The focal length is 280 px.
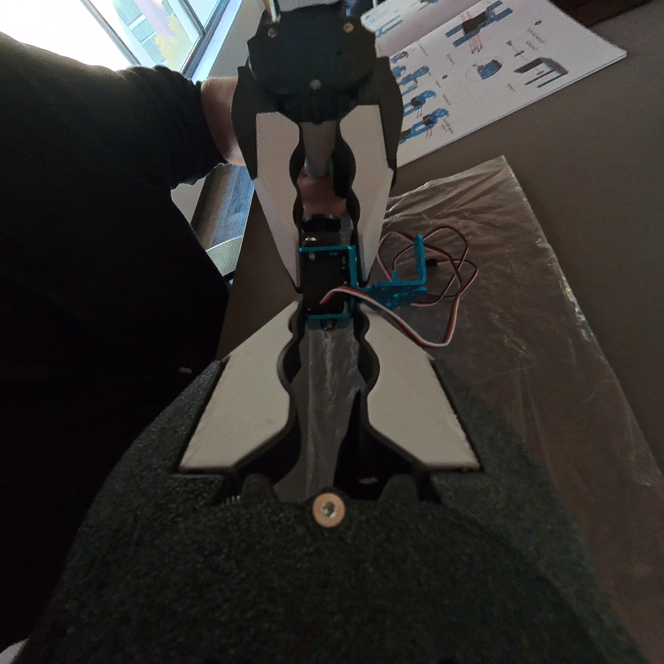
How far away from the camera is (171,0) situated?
2.472 meters

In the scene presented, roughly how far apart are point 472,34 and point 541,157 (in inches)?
8.39

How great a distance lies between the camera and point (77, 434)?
0.212 m

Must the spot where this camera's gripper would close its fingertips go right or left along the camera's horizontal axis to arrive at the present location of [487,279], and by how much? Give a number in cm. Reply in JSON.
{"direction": "right", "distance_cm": 10.7}

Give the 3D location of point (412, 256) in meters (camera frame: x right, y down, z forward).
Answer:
(0.064, -0.060, 0.222)

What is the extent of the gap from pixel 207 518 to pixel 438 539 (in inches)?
1.61

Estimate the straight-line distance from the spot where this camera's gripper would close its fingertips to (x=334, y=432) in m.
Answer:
0.091

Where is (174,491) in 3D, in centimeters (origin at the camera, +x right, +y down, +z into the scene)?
(-3.3, 3.3, 5.8)

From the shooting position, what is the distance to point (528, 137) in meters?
0.226

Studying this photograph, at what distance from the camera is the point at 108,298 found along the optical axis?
0.251 m

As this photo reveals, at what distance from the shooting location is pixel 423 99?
29.9cm

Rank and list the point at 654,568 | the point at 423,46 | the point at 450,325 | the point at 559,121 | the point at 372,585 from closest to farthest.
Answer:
the point at 372,585, the point at 654,568, the point at 450,325, the point at 559,121, the point at 423,46

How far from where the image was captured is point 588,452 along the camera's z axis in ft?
0.443

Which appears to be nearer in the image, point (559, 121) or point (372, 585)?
point (372, 585)

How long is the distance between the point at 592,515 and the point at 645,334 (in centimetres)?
9.5

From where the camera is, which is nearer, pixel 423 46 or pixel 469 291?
pixel 469 291

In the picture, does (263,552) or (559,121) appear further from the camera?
(559,121)

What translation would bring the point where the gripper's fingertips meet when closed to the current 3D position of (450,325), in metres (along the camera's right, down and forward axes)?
(0.078, 0.011, 0.031)

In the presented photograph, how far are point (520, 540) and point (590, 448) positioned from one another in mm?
126

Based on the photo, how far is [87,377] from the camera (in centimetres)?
22.7

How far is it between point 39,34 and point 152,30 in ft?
3.768

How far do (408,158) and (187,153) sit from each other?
254 mm

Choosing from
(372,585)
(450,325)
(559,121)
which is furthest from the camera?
(559,121)

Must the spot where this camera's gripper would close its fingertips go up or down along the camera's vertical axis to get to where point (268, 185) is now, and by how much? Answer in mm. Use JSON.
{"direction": "up", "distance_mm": 62}

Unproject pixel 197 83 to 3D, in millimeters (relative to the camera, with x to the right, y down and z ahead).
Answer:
(-156, -287, 323)

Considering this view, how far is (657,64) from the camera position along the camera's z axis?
20.7cm

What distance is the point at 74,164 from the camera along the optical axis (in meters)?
0.235
